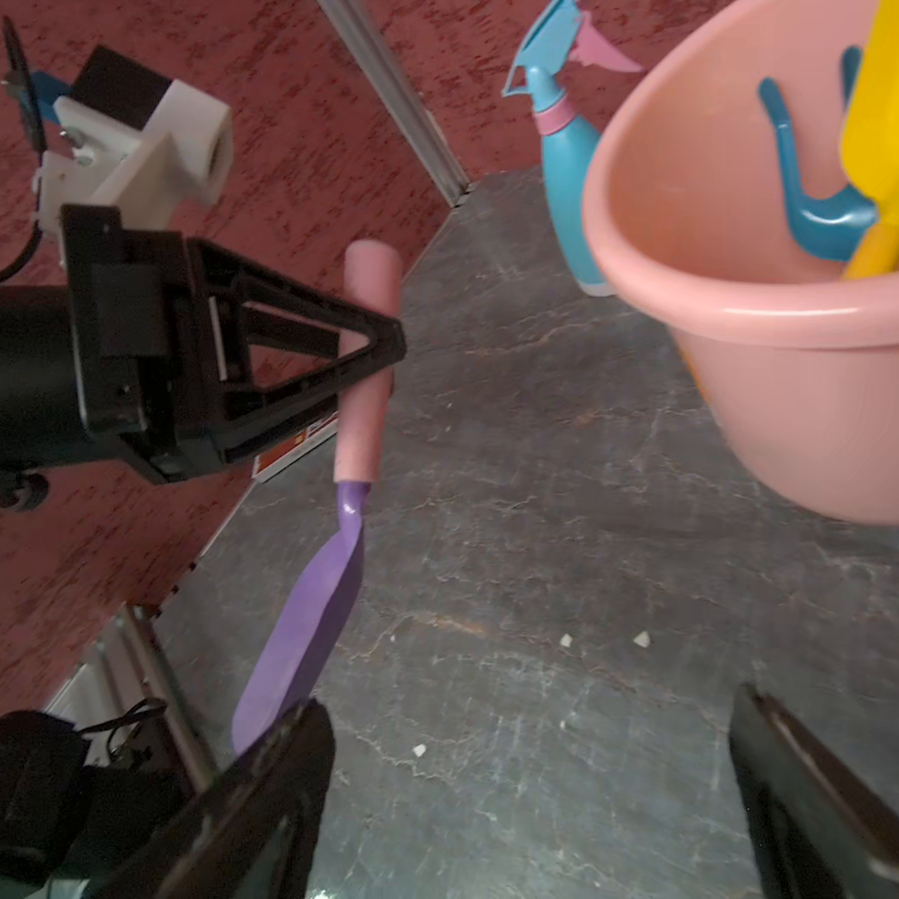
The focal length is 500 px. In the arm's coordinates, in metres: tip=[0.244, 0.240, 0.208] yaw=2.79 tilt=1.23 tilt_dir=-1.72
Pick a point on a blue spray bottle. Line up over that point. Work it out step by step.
Blue spray bottle: at (561, 39)
Going straight down, the gripper lands at: (746, 834)
Gap right in the image ≈ 0.024 m, ignoring height (the point only appears left of the landing spot because of the viewpoint)
Gap up in the image ≈ 0.403 m
Image right, in the arm's axes = (cos(yaw), sin(yaw)) = (cos(2.79), sin(2.79)) = (-0.939, 0.344)
Image up, in the arm's axes = (-sin(yaw), cos(yaw)) = (-0.344, -0.939)
Move = gap right × image right + gap up × image up = 0.024 × (-0.939, 0.344) + 0.403 × (-0.344, -0.939) = (-0.161, -0.370) m
Target = tip + move = (0.244, 0.240) + (-0.161, -0.370) = (0.083, -0.130) m
Length of the move = √((-0.161)² + (-0.370)²) = 0.404 m
Already lined up (within 0.02 m)? 0.404 ≥ 0.02, so no
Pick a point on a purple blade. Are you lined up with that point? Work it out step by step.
Purple blade: at (327, 588)
Going straight down, the gripper lands at: (746, 834)
Gap right in the image ≈ -0.103 m
Gap up in the image ≈ 0.060 m
Image right, in the arm's axes = (cos(yaw), sin(yaw)) = (cos(2.79), sin(2.79)) = (-0.939, 0.344)
Image up, in the arm's axes = (-sin(yaw), cos(yaw)) = (-0.344, -0.939)
Move = gap right × image right + gap up × image up = -0.103 × (-0.939, 0.344) + 0.060 × (-0.344, -0.939) = (0.076, -0.092) m
Target = tip + move = (0.244, 0.240) + (0.076, -0.092) = (0.320, 0.148) m
Length of the move = √(0.076² + (-0.092)²) = 0.119 m
Lined up (within 0.02 m)? 0.119 ≥ 0.02, so no
